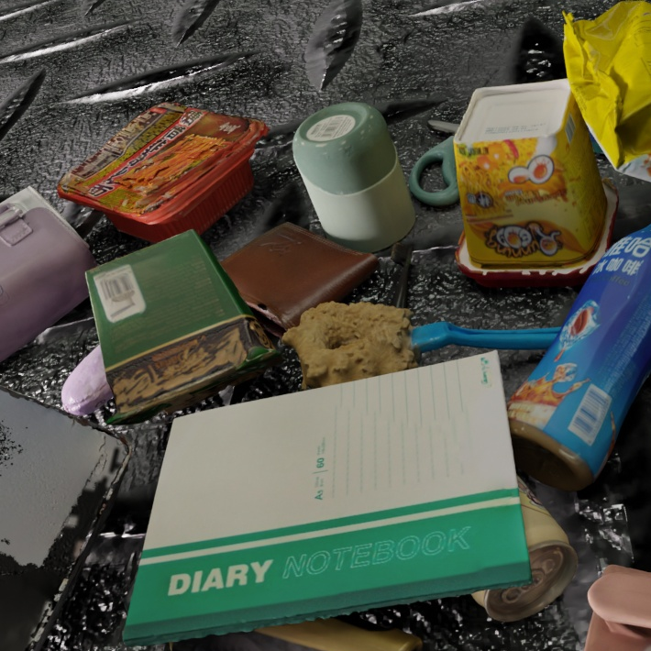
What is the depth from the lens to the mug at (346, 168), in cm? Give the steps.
Opposite edges: (327, 107), (380, 250)
Physical size across the view ~ 13.2 cm
Apparent size = sqrt((380 - 327)**2 + (250 - 107)**2) = 153 px
Focal length ~ 840 px
Distance from the camera = focal length * physical size / apparent size = 840 * 13.2 / 153 = 72.5 cm
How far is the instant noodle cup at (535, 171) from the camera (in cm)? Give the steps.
Opposite edges: (535, 82), (535, 286)
Physical size across the view ~ 15.1 cm
Apparent size = 286 - 82 = 204 px
Distance from the camera = focal length * physical size / apparent size = 840 * 15.1 / 204 = 62.2 cm
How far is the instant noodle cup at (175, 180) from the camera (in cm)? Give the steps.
Opposite edges: (119, 230), (258, 120)
Physical size across the view ~ 17.6 cm
Apparent size = sqrt((258 - 119)**2 + (230 - 120)**2) = 177 px
Distance from the camera = focal length * physical size / apparent size = 840 * 17.6 / 177 = 83.5 cm
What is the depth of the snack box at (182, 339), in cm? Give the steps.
Opposite edges: (110, 419), (279, 352)
Physical size across the view ~ 12.7 cm
Apparent size = sqrt((279 - 110)**2 + (419 - 352)**2) = 182 px
Distance from the camera = focal length * physical size / apparent size = 840 * 12.7 / 182 = 58.6 cm
